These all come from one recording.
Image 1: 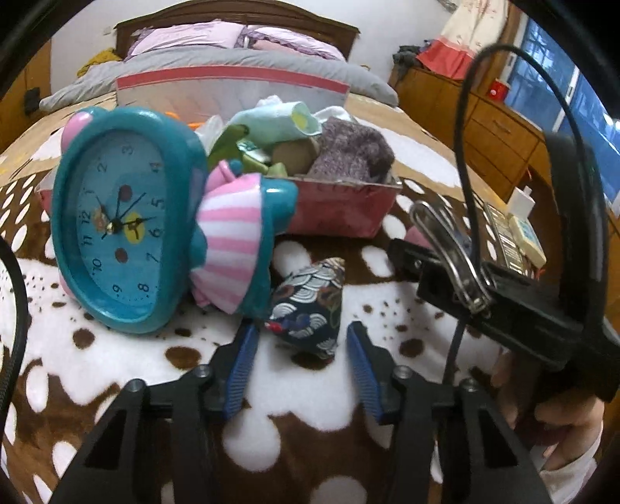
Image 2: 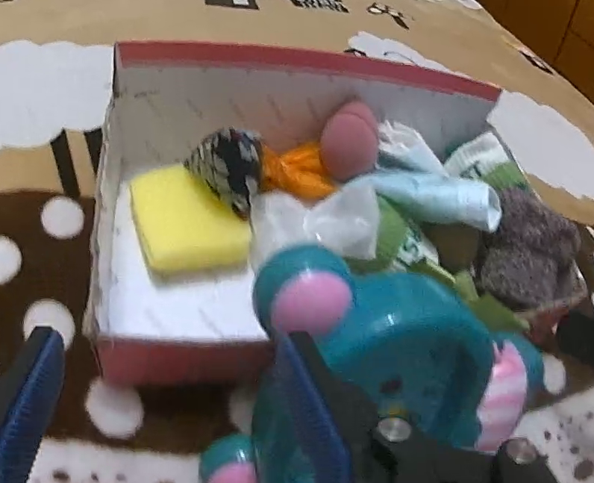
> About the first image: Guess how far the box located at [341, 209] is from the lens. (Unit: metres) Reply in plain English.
0.153 meters, roughly.
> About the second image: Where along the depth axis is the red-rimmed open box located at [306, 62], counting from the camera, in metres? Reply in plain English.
I'd estimate 0.267 meters.
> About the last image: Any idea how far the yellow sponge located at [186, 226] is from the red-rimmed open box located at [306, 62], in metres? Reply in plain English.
Somewhere around 0.126 meters.
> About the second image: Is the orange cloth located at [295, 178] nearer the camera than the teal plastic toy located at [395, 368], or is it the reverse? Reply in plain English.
Going with the teal plastic toy.
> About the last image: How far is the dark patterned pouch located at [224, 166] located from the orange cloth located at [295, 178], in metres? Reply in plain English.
0.067 meters
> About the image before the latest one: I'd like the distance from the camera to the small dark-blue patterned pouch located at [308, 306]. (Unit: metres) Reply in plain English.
Depth: 0.098 meters.
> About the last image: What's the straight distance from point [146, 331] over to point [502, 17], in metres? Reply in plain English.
Straight line: 1.966 meters.
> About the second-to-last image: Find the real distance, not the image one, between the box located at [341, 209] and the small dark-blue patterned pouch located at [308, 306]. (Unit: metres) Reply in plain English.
It's about 0.081 meters.
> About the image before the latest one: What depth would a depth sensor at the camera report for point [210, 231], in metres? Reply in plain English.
0.088 meters.
